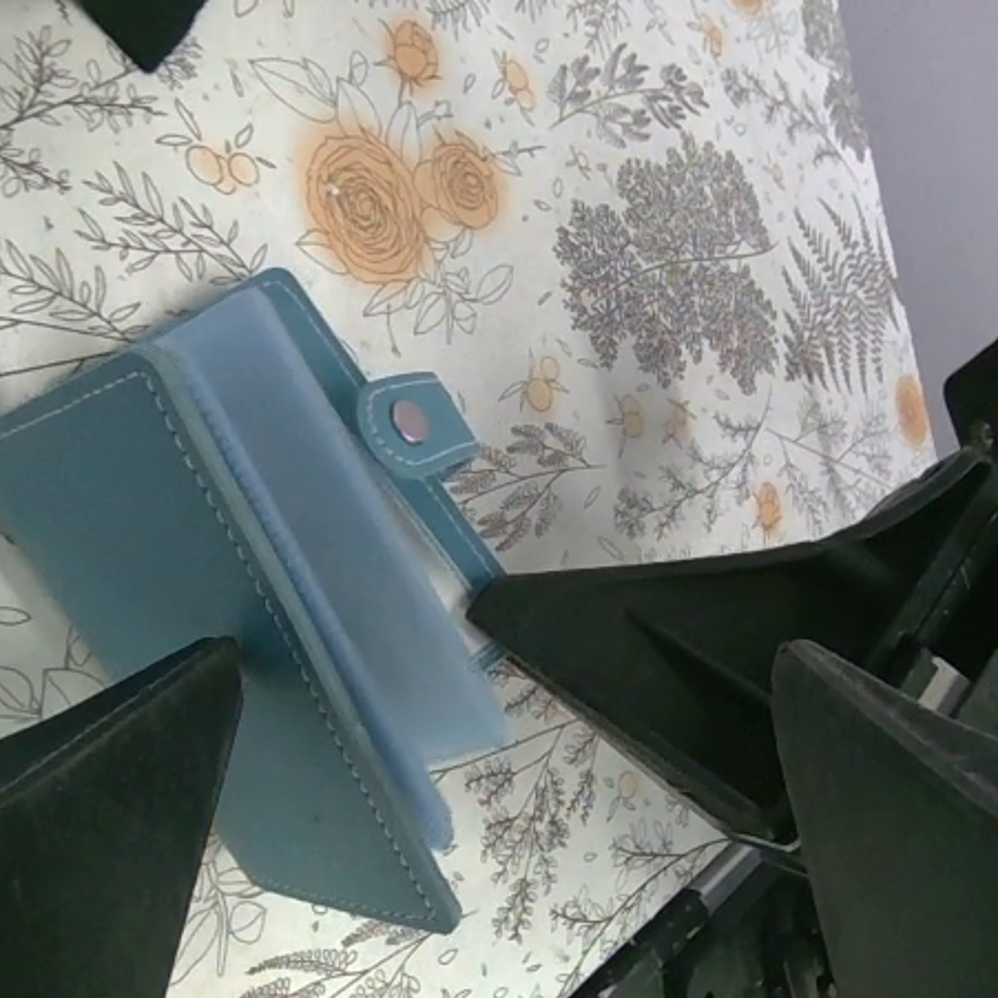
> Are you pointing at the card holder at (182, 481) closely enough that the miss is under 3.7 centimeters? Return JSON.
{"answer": false}
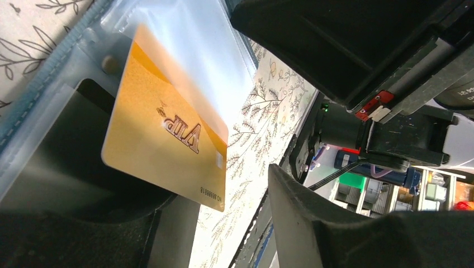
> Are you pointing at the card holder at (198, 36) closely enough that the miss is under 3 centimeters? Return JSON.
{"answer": false}
